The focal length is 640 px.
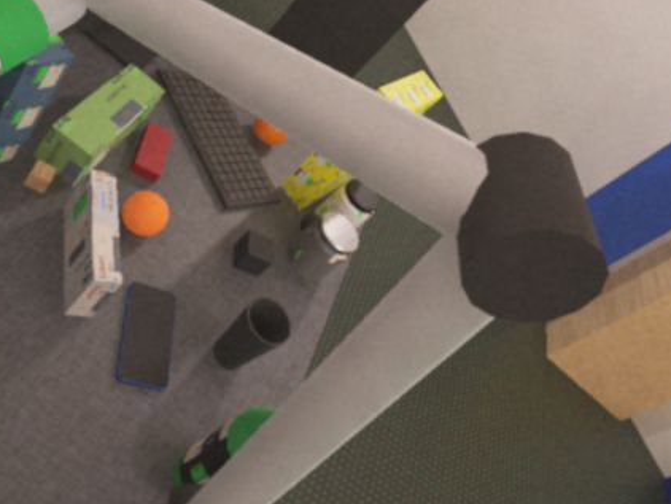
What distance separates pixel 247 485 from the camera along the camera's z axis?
525 millimetres

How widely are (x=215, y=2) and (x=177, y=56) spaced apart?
2533 millimetres

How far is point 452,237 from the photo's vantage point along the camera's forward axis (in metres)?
0.335

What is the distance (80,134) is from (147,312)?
259 millimetres

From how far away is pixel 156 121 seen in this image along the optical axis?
1.067 meters

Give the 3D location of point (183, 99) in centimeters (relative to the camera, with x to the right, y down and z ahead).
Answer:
(-27.3, -27.4, 111.6)

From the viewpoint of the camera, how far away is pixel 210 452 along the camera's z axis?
2.400 feet

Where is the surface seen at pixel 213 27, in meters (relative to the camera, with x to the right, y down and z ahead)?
(-0.082, -0.151, 0.415)

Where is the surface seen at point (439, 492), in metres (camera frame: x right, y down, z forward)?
(0.316, 0.730, 2.089)

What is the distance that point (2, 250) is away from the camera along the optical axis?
77.8 cm

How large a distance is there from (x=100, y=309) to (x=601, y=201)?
2.290 meters

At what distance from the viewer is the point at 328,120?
0.361 meters

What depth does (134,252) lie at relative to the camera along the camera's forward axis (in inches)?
35.61

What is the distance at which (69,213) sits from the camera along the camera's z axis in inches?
33.25

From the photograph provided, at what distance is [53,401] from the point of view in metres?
0.733
